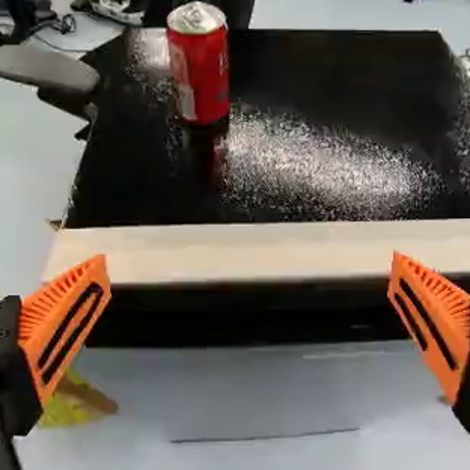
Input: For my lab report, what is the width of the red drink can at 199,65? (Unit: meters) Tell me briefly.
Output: The real width of the red drink can at 199,65 is roughly 0.055 m.
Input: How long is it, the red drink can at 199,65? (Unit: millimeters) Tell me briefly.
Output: Measured along its longest side, the red drink can at 199,65 is about 115 mm.
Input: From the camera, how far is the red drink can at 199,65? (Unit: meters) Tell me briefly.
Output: The estimated depth of the red drink can at 199,65 from the camera is 0.331 m.
